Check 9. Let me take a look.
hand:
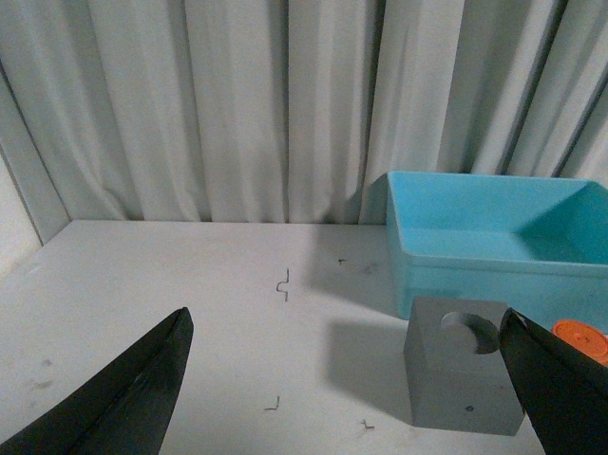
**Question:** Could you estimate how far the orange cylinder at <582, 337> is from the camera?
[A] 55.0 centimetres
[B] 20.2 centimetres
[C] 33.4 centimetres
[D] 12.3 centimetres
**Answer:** [C] 33.4 centimetres

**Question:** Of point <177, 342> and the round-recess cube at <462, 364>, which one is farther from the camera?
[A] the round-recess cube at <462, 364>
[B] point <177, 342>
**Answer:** [A] the round-recess cube at <462, 364>

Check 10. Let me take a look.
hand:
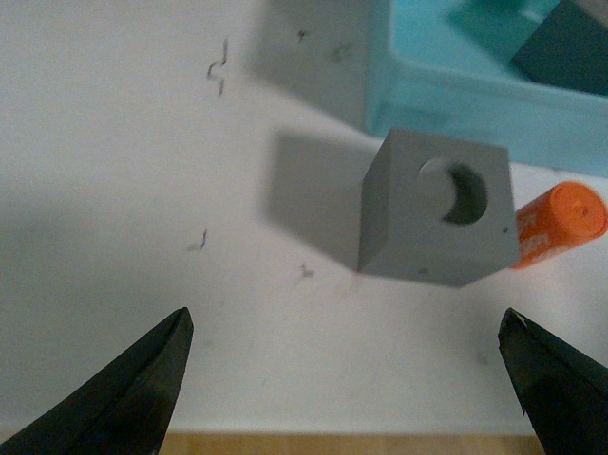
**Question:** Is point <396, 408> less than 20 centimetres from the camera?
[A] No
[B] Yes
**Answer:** [A] No

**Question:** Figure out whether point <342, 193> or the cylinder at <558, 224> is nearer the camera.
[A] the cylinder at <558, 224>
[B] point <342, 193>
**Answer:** [A] the cylinder at <558, 224>

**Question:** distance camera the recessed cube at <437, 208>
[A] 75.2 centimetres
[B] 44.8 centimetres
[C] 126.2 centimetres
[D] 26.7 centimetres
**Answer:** [D] 26.7 centimetres

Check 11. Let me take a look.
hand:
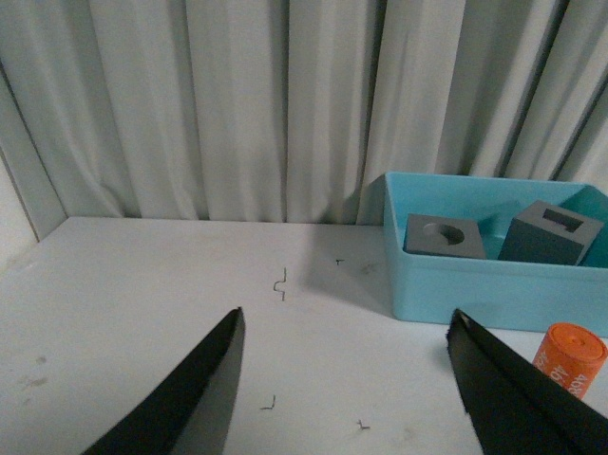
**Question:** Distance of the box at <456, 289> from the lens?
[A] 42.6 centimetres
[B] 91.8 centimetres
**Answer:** [A] 42.6 centimetres

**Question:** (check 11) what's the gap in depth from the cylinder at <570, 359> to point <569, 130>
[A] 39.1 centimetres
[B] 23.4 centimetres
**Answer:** [B] 23.4 centimetres

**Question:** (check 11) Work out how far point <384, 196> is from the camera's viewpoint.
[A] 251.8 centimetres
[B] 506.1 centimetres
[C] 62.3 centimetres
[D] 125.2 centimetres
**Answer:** [C] 62.3 centimetres

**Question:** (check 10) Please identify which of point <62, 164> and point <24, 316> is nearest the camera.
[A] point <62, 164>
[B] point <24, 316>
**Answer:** [B] point <24, 316>

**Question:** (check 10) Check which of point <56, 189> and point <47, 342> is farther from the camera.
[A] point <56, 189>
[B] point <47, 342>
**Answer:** [A] point <56, 189>

